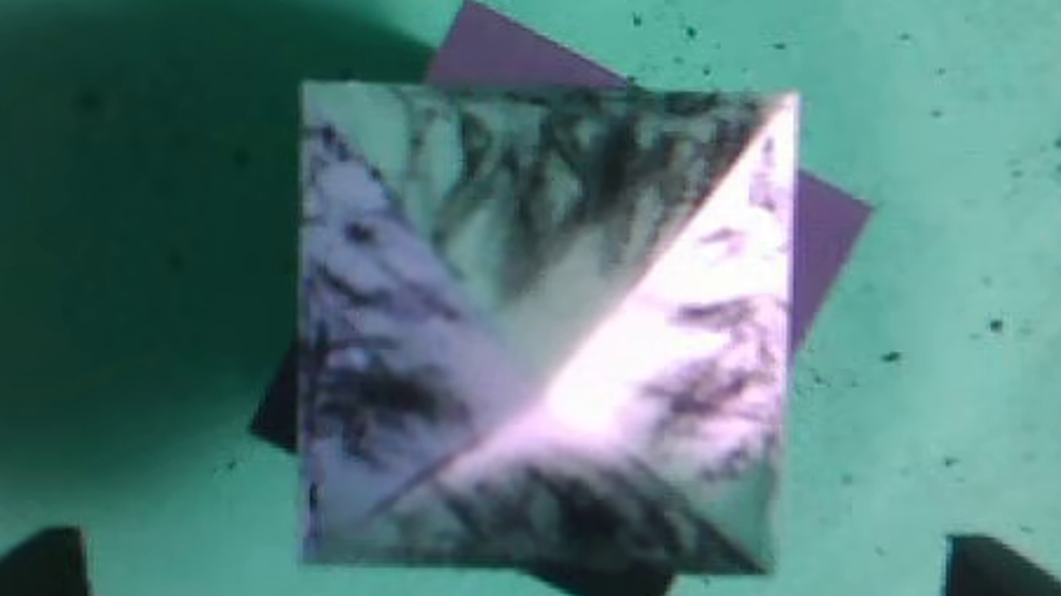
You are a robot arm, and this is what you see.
Depth estimate for the cube at column 832, row 231, please.
approx. 14.7cm

For a two-finger grasp, how wide is the pyramid at column 550, row 324?
approx. 5.1cm

camera to the pyramid at column 550, row 324 distance pls
approx. 11.8cm

